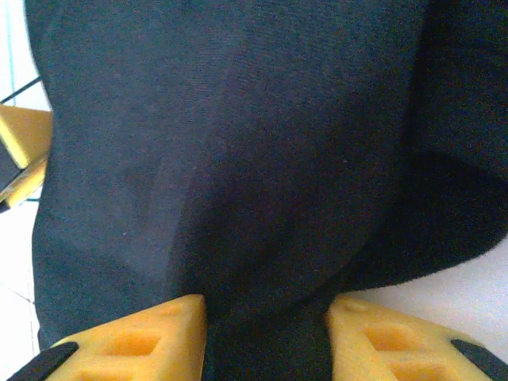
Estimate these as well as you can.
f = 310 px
the black t-shirt near column 238, row 159 from fingertips, gripper axes	0.7 cm left, 4.0 cm up, 1.9 cm forward.
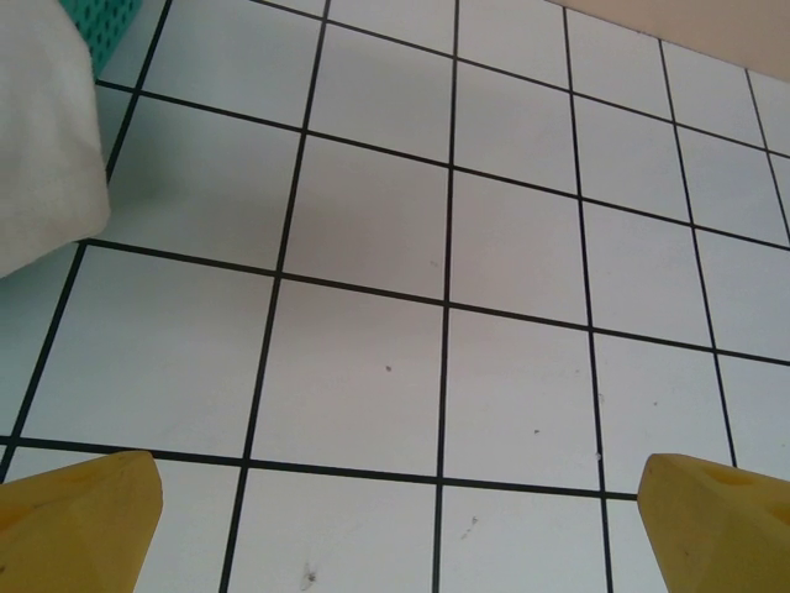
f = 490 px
the white cloth near column 43, row 136 from fingertips, gripper axes	11.8 cm left, 4.9 cm up, 9.8 cm forward.
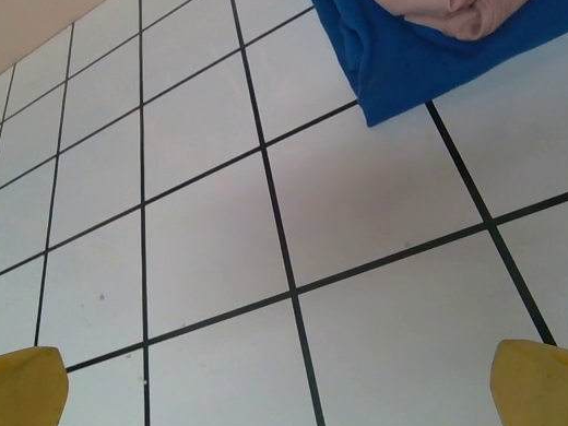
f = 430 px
the blue t-shirt near column 432, row 50 from fingertips, gripper axes	8.3 cm right, 4.6 cm up, 16.8 cm forward.
